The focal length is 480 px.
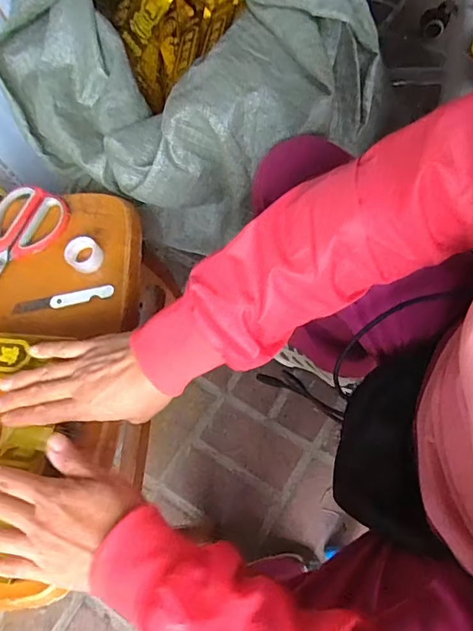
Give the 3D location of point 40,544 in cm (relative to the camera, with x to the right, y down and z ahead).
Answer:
(-13.7, 16.8, 37.1)

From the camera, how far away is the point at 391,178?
0.983ft

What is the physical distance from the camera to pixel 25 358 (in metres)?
0.479

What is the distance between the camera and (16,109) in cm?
70.0

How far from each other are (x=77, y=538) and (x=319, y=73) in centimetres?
51.8

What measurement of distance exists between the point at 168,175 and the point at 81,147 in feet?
0.427

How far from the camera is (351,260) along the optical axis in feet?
1.105

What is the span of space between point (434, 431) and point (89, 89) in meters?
0.593

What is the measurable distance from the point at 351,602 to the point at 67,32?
716 millimetres

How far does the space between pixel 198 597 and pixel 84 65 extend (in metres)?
0.630

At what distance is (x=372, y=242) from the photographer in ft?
1.060

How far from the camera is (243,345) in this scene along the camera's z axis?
1.237 feet

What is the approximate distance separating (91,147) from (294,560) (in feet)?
2.119

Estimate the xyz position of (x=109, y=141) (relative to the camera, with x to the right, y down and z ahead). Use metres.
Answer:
(-0.139, -0.202, 0.593)

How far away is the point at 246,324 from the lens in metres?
0.369

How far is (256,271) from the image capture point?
357 mm

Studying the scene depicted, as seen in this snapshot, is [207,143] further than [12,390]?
Yes

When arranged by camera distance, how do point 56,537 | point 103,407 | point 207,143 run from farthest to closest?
point 207,143, point 103,407, point 56,537

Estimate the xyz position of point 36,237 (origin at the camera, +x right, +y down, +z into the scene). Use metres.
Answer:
(-0.219, -0.088, 0.590)

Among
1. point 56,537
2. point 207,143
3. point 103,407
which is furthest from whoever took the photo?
point 207,143

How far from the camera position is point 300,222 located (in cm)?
34.4
